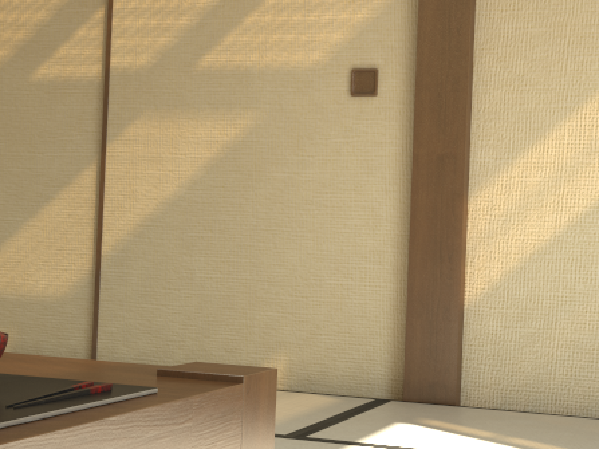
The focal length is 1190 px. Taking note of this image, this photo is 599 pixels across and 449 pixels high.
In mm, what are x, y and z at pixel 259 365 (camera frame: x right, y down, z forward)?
(-152, 530, 4478)

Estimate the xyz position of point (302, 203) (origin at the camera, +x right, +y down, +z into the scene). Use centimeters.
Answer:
(1, -8, 444)

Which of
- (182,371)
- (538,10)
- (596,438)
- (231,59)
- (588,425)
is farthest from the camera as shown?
(231,59)

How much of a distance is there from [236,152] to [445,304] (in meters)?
1.00

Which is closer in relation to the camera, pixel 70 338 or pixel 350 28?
pixel 350 28

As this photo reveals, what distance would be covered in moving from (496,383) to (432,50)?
3.92 feet

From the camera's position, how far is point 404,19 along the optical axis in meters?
4.33

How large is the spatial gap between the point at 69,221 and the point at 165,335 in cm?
63

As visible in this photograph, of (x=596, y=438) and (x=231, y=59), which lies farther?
(x=231, y=59)

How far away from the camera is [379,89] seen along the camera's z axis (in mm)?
4357

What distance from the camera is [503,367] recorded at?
4.17 m

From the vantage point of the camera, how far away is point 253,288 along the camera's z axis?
14.7 ft

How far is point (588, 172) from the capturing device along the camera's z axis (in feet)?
13.4

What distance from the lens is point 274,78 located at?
4.50 meters

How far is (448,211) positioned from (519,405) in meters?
0.72

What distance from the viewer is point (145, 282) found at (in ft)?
15.2

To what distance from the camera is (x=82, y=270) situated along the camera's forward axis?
4.77 metres

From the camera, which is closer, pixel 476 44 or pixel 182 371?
pixel 182 371

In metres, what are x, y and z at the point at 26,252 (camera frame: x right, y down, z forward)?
(-1.12, 0.12, 4.86)

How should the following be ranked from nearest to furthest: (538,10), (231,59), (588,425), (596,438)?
(596,438) < (588,425) < (538,10) < (231,59)

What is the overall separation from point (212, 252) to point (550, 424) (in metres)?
1.46

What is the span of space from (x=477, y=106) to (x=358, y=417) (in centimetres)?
122

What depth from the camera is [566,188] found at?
4120mm
